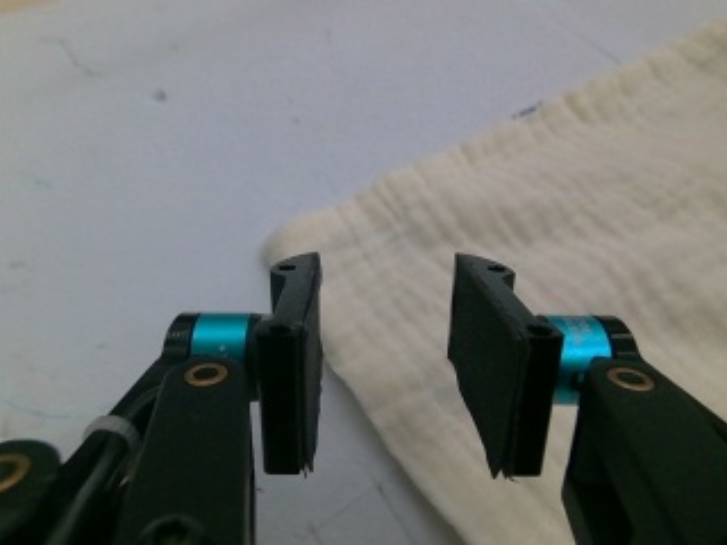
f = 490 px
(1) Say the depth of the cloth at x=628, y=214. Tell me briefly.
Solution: Roughly 7.3 inches from the viewpoint.
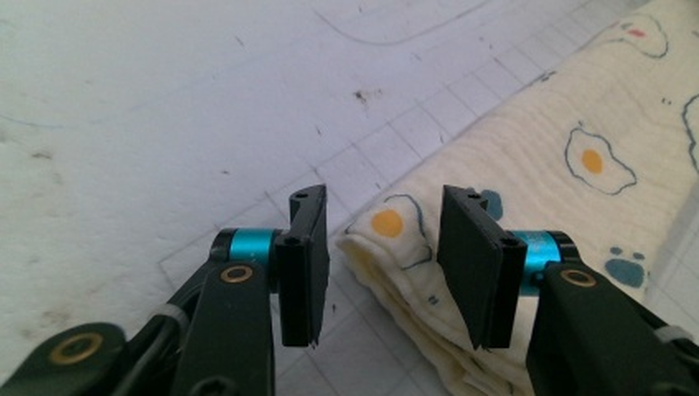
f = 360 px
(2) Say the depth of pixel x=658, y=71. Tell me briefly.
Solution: Roughly 6.8 inches from the viewpoint.
